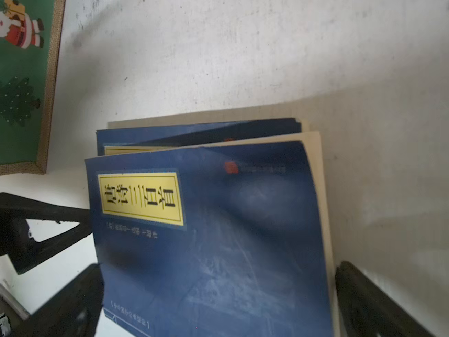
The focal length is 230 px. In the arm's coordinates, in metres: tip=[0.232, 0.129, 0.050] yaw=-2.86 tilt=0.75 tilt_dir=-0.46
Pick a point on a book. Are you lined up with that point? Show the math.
Book: at (212, 227)
Going straight down, the gripper lands at: (243, 255)
Gap right in the image ≈ -0.018 m
Gap up in the image ≈ 0.010 m
Image right, in the arm's axes = (cos(yaw), sin(yaw)) = (cos(-2.86), sin(-2.86)) = (-0.961, -0.278)
Image up, in the arm's axes = (-sin(yaw), cos(yaw)) = (0.278, -0.961)
Move = gap right × image right + gap up × image up = -0.018 × (-0.961, -0.278) + 0.010 × (0.278, -0.961) = (0.020, -0.005) m
New position = tip + move = (0.232, 0.129) + (0.020, -0.005) = (0.252, 0.124) m
Length of the move = √(0.020² + (-0.005)²) = 0.021 m
Lined up (within 0.02 m)? 0.021 ≥ 0.02, so no
